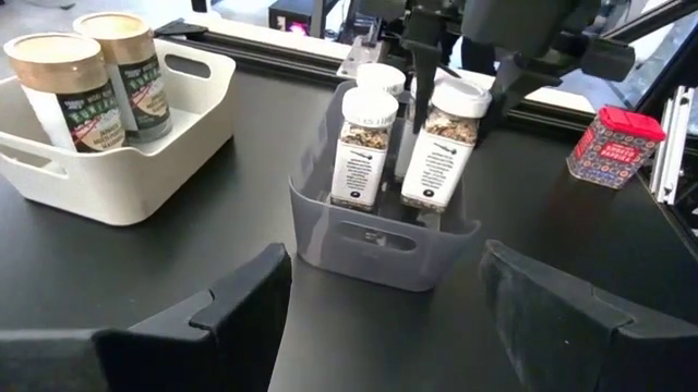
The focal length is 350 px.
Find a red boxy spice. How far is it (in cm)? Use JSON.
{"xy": [624, 134], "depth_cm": 40.1}
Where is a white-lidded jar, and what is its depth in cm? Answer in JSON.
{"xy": [369, 105], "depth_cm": 28.5}
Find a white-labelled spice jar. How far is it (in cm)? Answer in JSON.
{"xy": [57, 60], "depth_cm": 25.5}
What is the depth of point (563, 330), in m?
0.070
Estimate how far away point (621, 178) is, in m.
0.435
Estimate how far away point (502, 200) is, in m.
0.398
